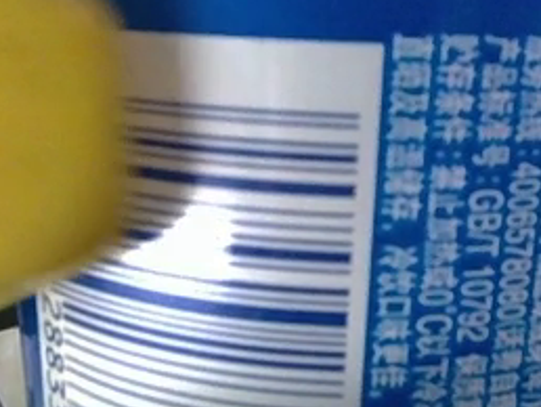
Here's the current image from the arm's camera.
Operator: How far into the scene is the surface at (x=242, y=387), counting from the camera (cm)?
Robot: Approx. 5.7 cm
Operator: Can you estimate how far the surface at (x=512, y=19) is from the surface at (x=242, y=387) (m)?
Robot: Approx. 0.031 m
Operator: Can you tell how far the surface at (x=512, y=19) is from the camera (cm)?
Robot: Approx. 5.3 cm
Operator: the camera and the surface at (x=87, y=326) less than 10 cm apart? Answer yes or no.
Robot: Yes
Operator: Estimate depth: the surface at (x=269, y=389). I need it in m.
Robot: Approx. 0.057 m
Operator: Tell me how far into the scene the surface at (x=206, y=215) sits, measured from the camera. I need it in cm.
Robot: Approx. 5.6 cm
